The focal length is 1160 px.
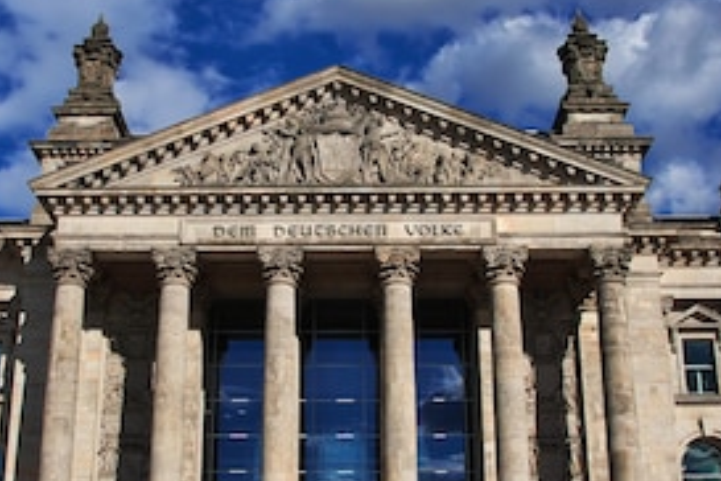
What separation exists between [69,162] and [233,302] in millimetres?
8165

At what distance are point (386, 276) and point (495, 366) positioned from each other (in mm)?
4738

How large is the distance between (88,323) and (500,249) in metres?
15.1

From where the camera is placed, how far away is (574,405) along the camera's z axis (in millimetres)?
41526

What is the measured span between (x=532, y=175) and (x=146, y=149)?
13.5 metres

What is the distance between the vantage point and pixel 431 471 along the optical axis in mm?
42154

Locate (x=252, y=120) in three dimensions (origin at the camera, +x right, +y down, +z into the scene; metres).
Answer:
(-3.88, -4.29, 41.52)

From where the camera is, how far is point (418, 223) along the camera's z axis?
40.2m

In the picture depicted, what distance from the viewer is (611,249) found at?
39.6 metres

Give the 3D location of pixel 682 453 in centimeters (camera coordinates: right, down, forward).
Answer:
(1213, 802, 4416)

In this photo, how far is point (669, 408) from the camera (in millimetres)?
41203

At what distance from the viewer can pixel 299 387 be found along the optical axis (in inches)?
1677

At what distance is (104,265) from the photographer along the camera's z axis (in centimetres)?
4125

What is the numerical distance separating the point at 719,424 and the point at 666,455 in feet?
15.8

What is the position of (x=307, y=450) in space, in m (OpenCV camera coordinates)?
(-1.95, 7.71, 42.47)

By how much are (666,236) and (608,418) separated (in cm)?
892

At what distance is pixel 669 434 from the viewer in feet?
134

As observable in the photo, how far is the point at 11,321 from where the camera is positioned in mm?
45187

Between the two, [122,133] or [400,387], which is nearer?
[400,387]
